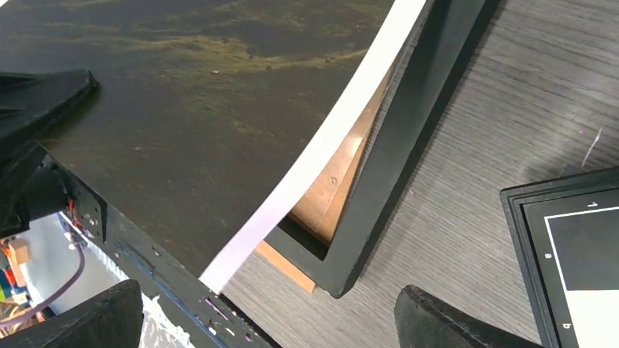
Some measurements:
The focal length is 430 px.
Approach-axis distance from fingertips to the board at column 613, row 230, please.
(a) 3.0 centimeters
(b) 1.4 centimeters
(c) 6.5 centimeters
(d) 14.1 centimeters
(a)
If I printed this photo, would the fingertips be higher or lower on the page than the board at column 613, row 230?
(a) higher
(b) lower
(b)
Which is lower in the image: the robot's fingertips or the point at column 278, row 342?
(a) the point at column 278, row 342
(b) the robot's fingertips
(a)
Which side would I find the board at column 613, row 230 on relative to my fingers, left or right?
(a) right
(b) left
(a)
